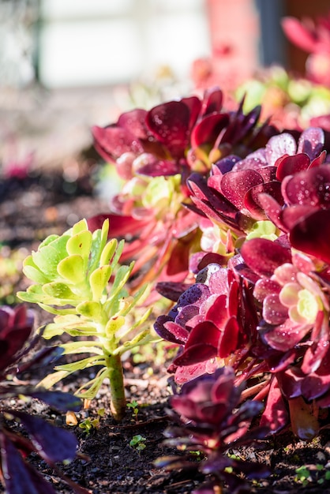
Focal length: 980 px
- deeper of the purple leaf located at [48, 438] and the green leaf located at [69, 329]: The green leaf
- the thick succulent stem located at [116, 387] width estimate: 0.4 inches
- the green leaf located at [69, 329] breadth: 0.6 inches
- the thick succulent stem located at [116, 387] max extent: 2.0 inches
- length of the small green sprout located at [88, 306]: 5.5 inches
- the small green sprout located at [88, 306] est. width: 3.1 inches
- lens-to-thick succulent stem located at [116, 387] distance: 29.7 inches
